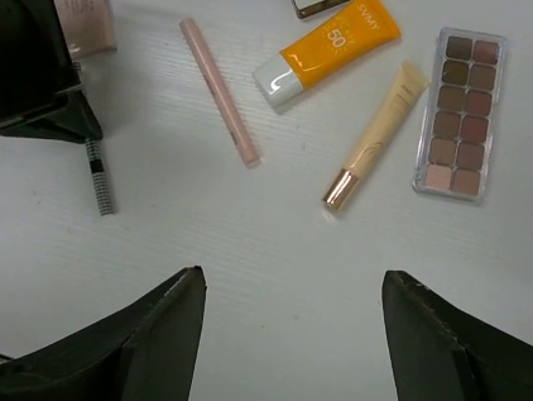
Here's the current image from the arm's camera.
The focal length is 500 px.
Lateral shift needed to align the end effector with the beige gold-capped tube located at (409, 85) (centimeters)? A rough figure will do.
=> Right by 9 centimeters.
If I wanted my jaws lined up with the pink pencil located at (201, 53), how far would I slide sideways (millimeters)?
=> Left by 73 millimeters.
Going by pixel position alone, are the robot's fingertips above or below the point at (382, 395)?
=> Above.
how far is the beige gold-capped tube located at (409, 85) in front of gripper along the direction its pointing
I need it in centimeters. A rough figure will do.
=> 23 centimeters.
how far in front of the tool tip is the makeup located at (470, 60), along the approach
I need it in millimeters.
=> 256 millimeters.
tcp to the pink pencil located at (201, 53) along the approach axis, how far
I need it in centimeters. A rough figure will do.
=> 27 centimeters.
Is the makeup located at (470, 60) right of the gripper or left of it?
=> Right.
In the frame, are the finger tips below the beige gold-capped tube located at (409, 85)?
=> Yes.
